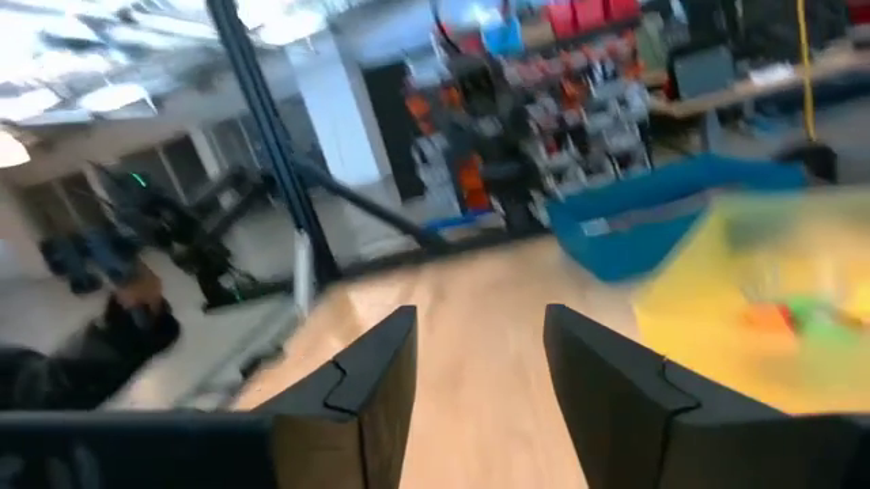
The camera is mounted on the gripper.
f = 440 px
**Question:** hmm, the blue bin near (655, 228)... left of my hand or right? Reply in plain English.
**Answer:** With respect to the fingers, the blue bin near (655, 228) is located on the right.

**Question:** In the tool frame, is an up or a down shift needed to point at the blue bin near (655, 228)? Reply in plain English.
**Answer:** To aim directly at the blue bin near (655, 228), the end effector must shift, in its own frame, down.

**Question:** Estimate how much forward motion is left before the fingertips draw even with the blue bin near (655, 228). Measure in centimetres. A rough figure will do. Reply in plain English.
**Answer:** Depth-wise, along the approach, the blue bin near (655, 228) lies in front of the fingers by 36cm.

